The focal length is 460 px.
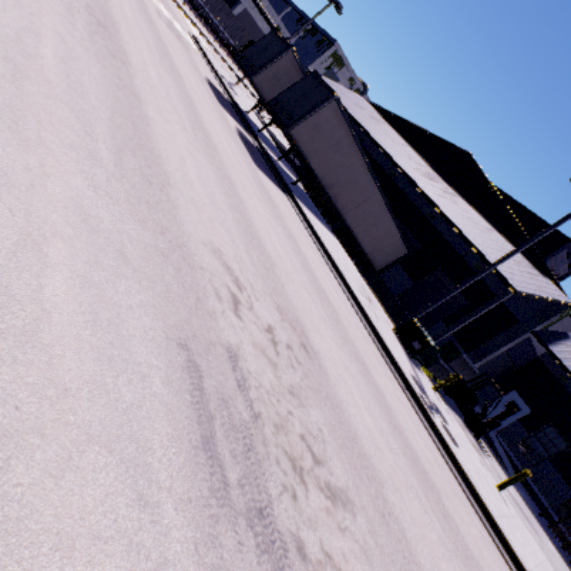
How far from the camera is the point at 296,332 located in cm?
930

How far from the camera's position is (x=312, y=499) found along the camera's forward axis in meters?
5.84

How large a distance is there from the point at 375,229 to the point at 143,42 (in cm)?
1869

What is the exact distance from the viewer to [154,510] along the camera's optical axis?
3563 mm

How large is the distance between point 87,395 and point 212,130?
13204 millimetres

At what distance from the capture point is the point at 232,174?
1341 centimetres

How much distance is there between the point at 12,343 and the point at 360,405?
316 inches

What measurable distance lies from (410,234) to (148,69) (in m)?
24.7

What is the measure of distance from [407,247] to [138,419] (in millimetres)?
29941

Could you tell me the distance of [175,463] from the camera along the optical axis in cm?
405

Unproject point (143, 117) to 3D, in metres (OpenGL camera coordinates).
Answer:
(-3.02, 3.57, -9.05)

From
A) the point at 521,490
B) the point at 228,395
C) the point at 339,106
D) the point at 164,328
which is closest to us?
the point at 164,328

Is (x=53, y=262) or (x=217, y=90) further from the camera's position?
(x=217, y=90)

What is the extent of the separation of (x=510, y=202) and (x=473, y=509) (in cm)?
2291

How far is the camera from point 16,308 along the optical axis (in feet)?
11.1

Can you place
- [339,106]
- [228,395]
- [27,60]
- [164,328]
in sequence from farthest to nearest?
[339,106] → [27,60] → [228,395] → [164,328]

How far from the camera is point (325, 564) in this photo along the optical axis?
5.25 metres

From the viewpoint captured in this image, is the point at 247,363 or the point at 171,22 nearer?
the point at 247,363

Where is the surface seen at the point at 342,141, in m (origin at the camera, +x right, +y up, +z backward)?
(2.82, 7.23, -22.17)

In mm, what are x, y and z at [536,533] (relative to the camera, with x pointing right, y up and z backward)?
(9639, -9394, -20238)

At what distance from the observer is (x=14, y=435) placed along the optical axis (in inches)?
113

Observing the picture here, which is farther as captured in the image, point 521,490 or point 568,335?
point 568,335

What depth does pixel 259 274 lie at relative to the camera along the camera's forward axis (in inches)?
375
